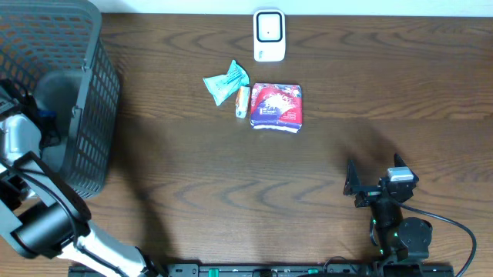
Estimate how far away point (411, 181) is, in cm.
70.4
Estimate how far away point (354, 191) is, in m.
0.708
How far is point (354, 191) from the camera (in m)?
0.713
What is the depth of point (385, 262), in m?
0.650
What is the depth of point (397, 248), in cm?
62.5
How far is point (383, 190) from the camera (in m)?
0.695
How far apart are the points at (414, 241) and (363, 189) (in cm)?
13.8
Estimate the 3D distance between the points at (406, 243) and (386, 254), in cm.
9.0
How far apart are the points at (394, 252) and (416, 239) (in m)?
0.070
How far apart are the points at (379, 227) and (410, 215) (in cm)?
9.6
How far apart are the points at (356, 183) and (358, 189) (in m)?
0.013
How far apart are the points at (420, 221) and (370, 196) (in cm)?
10.9
